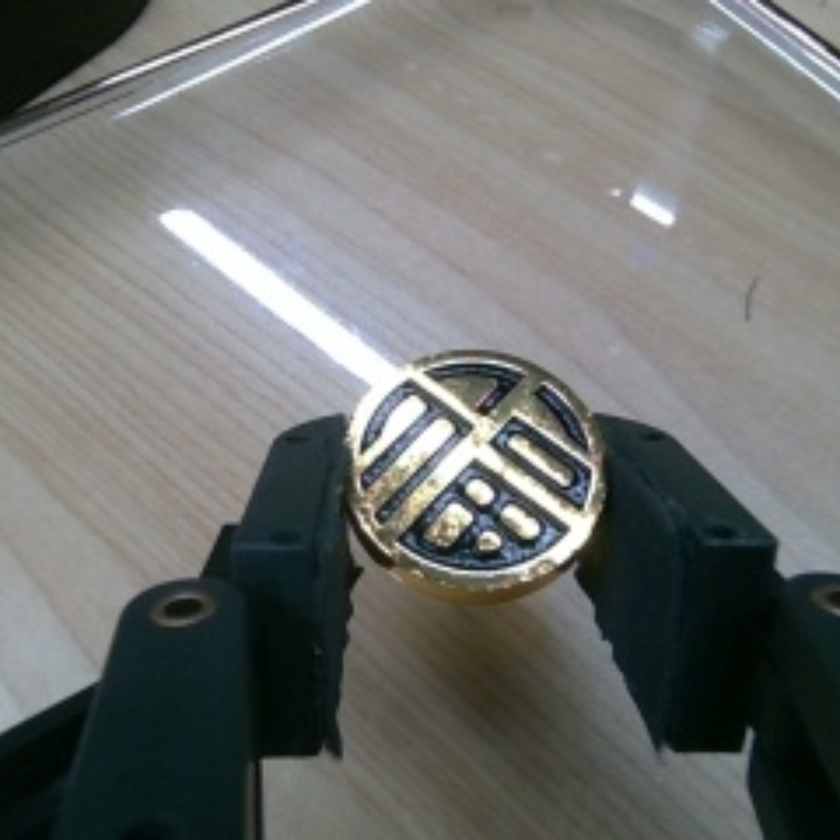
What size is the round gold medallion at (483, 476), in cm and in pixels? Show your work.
Physical size ≈ 3.0 cm
Opposite edges: (351, 476), (603, 476)
Apparent size = 603 − 351 = 252 px
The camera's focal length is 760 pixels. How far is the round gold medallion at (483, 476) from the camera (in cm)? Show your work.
Distance = focal length × physical size ÷ apparent size = 760 × 3.0 ÷ 252 = 9.0 cm
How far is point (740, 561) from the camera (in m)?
0.07
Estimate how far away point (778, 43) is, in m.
0.18
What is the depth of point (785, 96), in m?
0.18
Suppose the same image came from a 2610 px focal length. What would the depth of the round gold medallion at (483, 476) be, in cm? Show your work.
Distance = focal length × physical size ÷ apparent size = 2610 × 3.0 ÷ 252 = 31.1 cm
